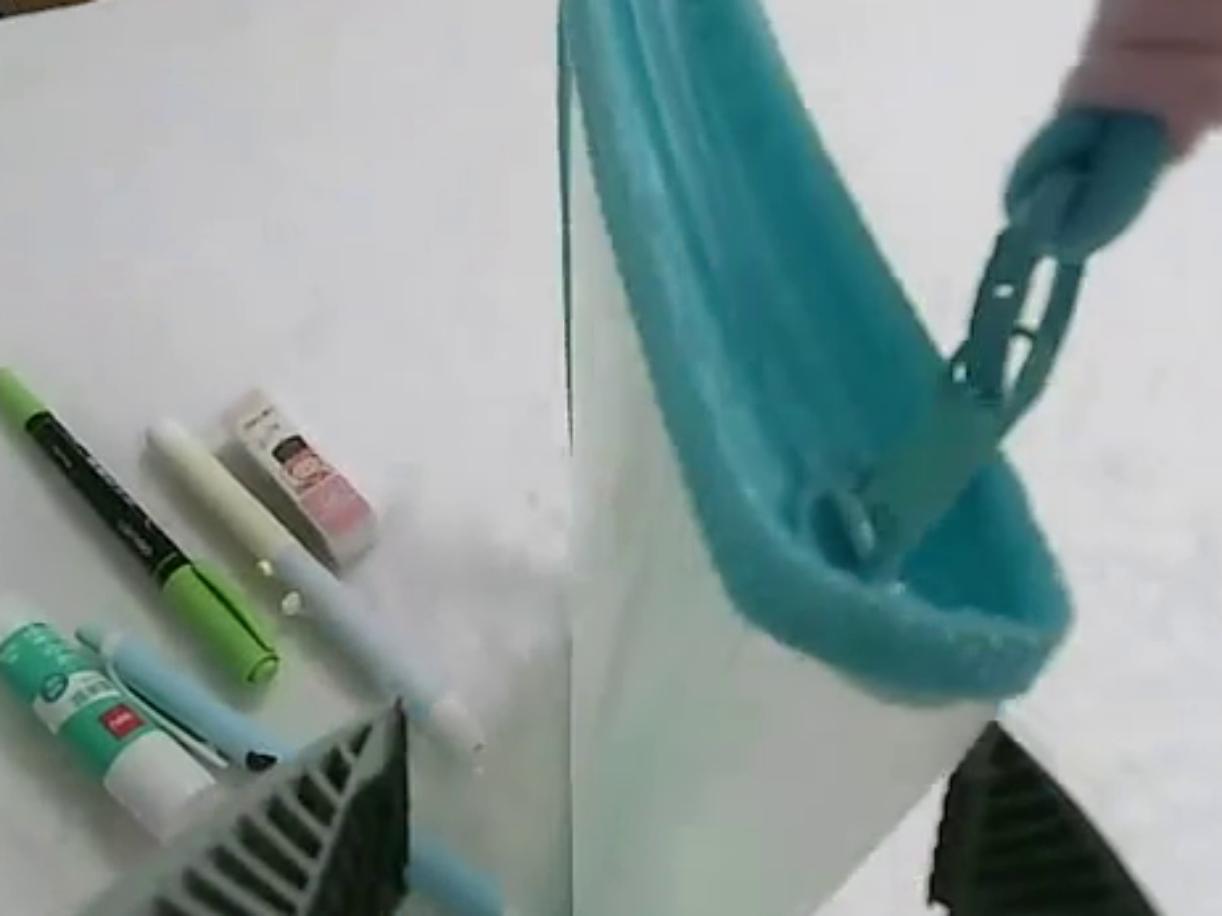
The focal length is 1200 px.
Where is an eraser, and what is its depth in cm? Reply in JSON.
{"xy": [296, 476], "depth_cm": 31.2}
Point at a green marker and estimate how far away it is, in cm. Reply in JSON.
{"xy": [122, 526], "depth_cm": 31.2}
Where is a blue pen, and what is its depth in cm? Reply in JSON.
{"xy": [191, 714], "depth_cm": 29.0}
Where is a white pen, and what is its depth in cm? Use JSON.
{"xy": [310, 584], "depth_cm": 30.4}
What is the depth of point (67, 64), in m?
0.383
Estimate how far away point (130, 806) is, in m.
0.279
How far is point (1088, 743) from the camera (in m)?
0.293
